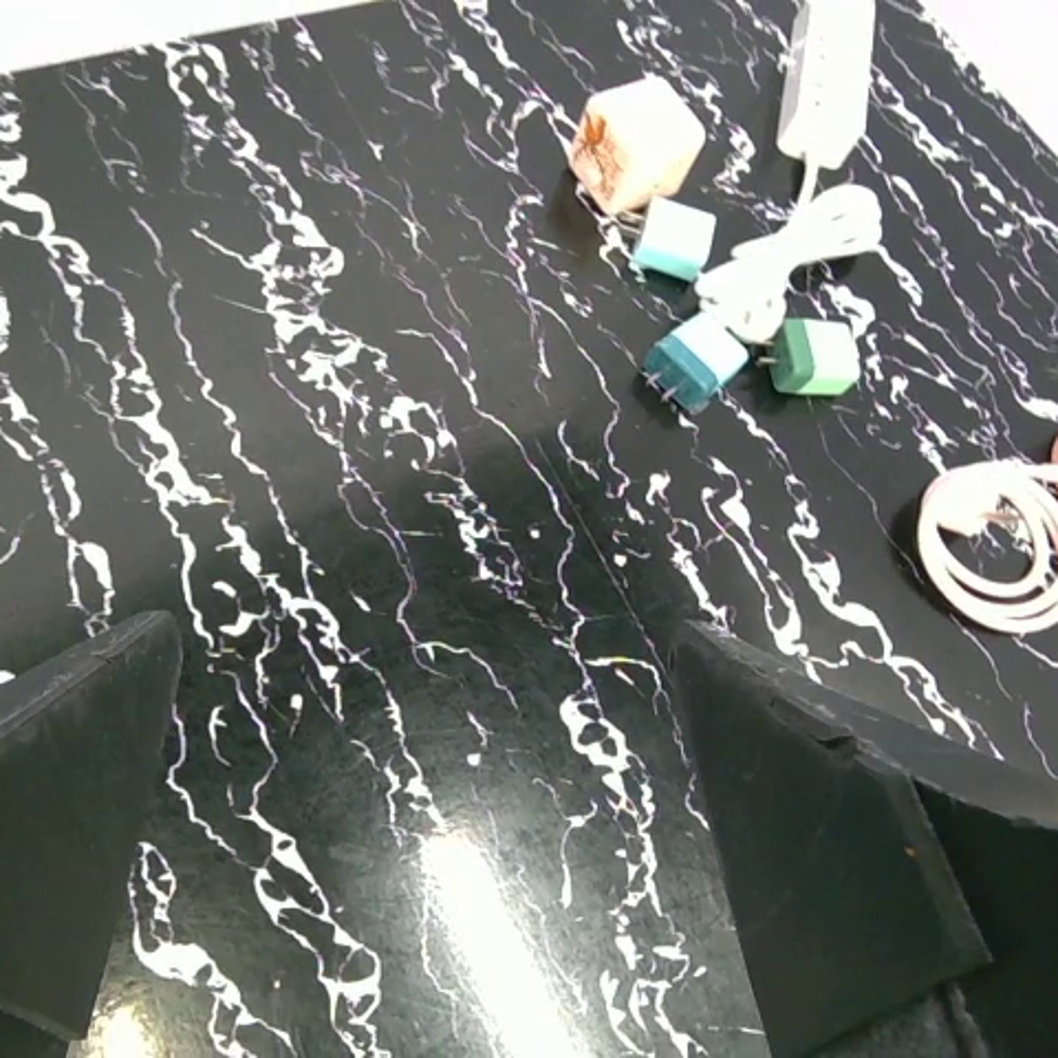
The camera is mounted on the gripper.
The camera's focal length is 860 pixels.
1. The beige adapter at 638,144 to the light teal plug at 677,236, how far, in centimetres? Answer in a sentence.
Between the beige adapter at 638,144 and the light teal plug at 677,236, the distance is 6.0 cm.
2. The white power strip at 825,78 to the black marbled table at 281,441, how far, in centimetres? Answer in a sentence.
Between the white power strip at 825,78 and the black marbled table at 281,441, the distance is 47.4 cm.
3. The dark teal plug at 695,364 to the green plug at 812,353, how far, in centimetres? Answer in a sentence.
Between the dark teal plug at 695,364 and the green plug at 812,353, the distance is 7.8 cm.
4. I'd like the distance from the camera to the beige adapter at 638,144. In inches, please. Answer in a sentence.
Looking through the camera, the beige adapter at 638,144 is about 20.4 in away.
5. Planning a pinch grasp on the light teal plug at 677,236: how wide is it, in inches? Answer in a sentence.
The light teal plug at 677,236 measures 1.7 in across.
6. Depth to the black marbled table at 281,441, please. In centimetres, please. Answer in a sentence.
The distance between the lens and the black marbled table at 281,441 is 46.8 cm.
